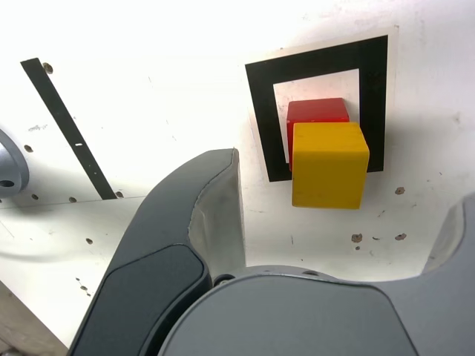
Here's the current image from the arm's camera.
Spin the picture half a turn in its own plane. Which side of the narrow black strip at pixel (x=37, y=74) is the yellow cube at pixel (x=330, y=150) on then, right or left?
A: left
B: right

A: left

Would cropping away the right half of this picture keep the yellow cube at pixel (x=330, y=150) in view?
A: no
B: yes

A: no

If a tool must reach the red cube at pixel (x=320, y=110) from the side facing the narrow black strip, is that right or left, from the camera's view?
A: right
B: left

B: left

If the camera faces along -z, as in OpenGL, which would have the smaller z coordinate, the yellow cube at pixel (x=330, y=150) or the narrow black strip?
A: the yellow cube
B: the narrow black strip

B: the narrow black strip

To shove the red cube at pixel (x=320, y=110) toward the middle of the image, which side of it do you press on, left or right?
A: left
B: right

B: right

